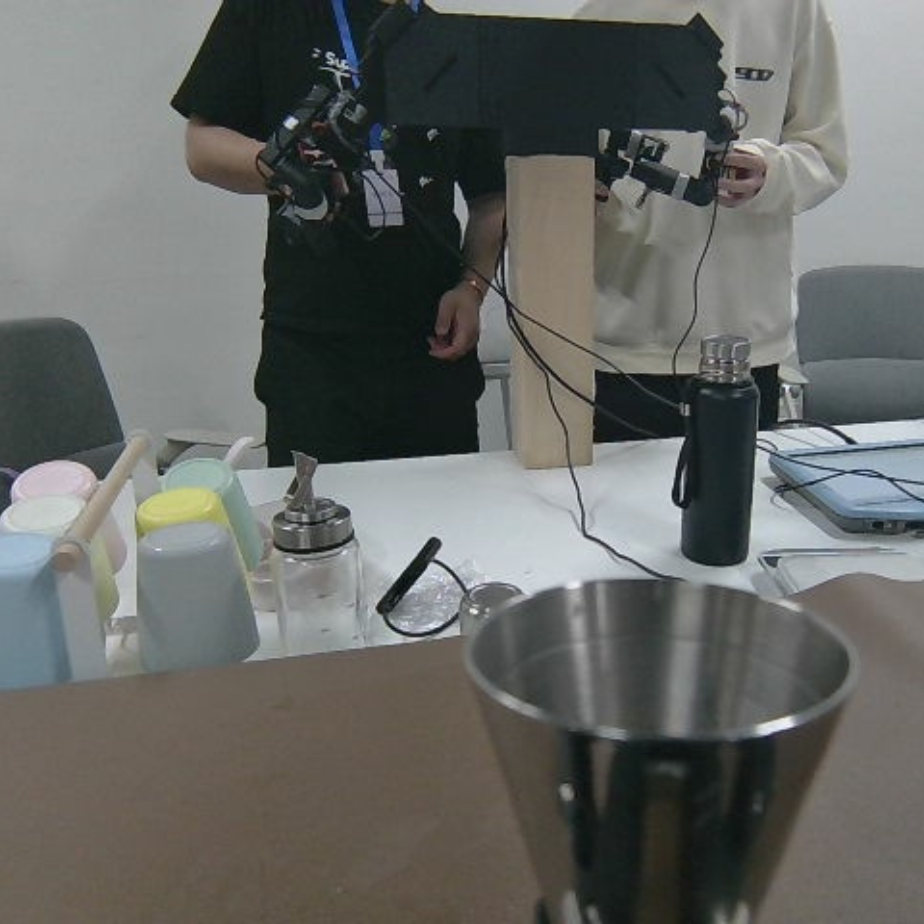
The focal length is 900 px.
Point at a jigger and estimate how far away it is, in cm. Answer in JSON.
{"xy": [630, 803], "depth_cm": 18.0}
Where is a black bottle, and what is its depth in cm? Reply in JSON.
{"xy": [715, 472], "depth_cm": 87.4}
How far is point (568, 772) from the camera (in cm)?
18.2
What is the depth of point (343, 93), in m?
1.089
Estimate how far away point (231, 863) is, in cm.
38.3
